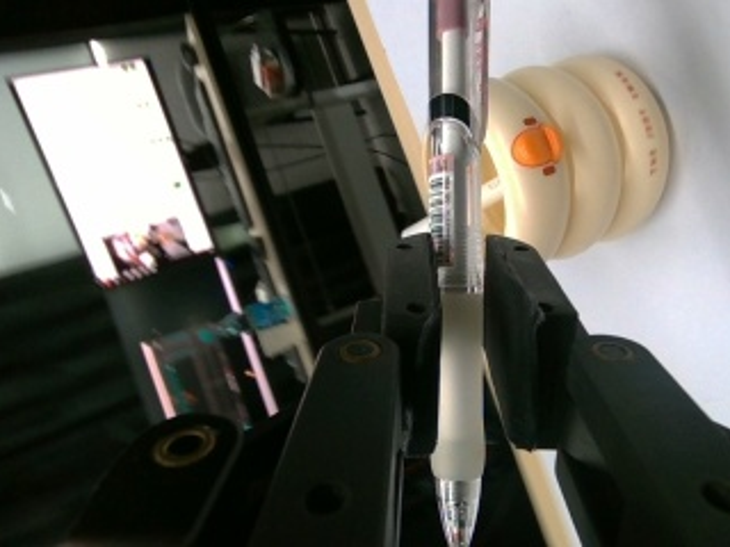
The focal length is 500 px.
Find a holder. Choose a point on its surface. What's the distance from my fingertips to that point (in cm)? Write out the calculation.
Where the fingertips would meet: at (470, 282), depth ≈ 11.2 cm
Holder: at (589, 147), depth ≈ 22.2 cm
Forward = object depth − fingertip depth = 22.2 − 11.2 = 11.0 cm
Right of the fingertips ≈ 6.3 cm
Down from the fingertips ≈ -5.9 cm
Distance = √(forward² + right² + down²) = √(11.0² + 6.3² + (-5.9)²) = 14.0 cm
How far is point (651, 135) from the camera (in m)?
0.235
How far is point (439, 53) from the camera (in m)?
0.096
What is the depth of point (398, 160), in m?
2.144
